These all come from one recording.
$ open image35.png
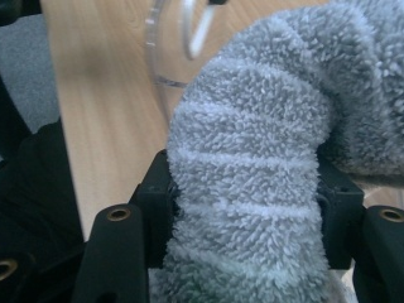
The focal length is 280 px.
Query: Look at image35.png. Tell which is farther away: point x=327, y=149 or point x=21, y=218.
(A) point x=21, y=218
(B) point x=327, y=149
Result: A
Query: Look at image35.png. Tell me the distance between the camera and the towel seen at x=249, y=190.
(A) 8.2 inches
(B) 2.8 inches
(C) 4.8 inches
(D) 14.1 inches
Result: B
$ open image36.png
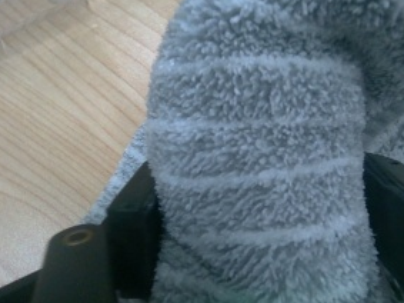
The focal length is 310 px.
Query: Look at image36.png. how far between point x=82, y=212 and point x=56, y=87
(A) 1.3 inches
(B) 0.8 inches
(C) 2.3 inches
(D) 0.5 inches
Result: C
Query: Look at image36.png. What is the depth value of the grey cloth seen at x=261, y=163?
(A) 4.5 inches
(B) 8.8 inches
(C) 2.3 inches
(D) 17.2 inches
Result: C
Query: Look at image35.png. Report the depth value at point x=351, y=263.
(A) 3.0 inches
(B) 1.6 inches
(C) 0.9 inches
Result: A
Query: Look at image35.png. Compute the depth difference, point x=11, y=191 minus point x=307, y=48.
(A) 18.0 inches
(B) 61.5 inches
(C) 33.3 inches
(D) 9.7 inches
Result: D
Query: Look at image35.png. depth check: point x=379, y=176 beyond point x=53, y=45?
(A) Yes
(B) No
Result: B
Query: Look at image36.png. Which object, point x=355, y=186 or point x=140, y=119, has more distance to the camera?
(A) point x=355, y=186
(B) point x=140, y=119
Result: B
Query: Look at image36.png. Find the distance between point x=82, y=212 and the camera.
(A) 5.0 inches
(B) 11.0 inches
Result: A
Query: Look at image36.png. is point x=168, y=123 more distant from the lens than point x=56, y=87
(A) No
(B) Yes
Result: A
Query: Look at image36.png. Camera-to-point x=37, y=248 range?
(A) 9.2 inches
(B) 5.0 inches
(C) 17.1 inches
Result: B
